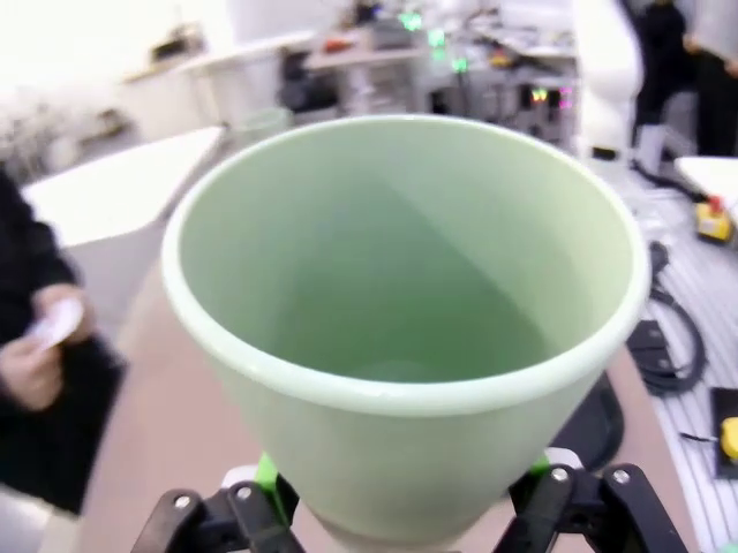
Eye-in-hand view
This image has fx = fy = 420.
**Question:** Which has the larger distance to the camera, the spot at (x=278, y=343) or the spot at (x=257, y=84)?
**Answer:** The spot at (x=257, y=84) sits farther back.

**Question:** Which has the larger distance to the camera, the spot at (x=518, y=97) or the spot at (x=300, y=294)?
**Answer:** The spot at (x=518, y=97) sits farther back.

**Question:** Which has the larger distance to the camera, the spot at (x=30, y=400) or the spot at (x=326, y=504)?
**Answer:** The spot at (x=30, y=400) sits farther back.

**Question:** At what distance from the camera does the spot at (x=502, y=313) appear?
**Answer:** I'd estimate 11.8 centimeters.

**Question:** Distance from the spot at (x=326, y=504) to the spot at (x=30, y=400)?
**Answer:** Around 47.5 centimeters, point to point.

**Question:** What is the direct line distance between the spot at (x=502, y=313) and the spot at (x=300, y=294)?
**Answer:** I'd say 5.8 centimeters.

